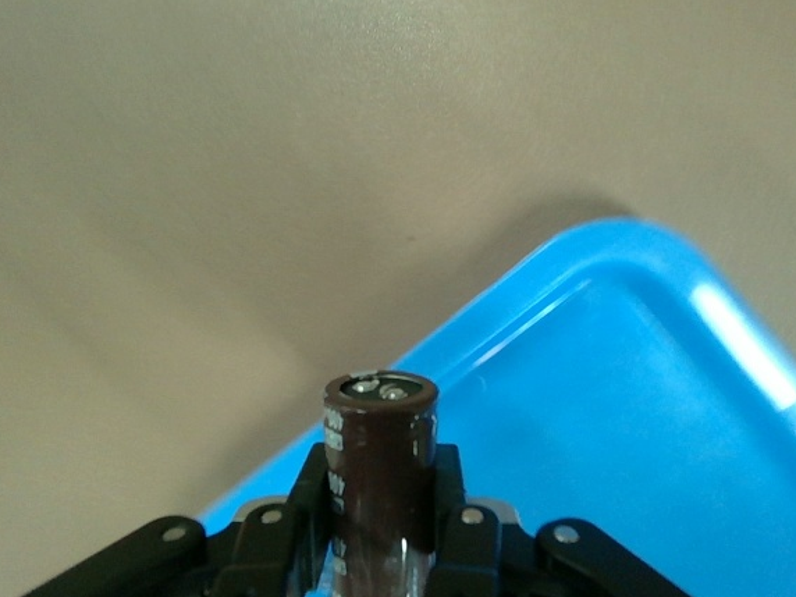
- Give a pixel on a capacitor, and its distance along the optical axis in millimeters. Answer "null" if you can't see it.
- (x=380, y=465), 127 mm
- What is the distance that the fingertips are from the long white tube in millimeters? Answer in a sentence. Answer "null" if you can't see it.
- null
